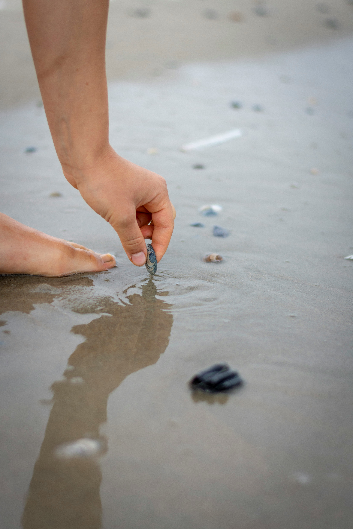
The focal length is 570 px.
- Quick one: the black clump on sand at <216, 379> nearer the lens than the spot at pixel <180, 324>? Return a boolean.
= True
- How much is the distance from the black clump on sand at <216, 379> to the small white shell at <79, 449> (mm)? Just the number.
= 146
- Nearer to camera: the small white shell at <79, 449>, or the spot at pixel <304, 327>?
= small white shell at <79, 449>
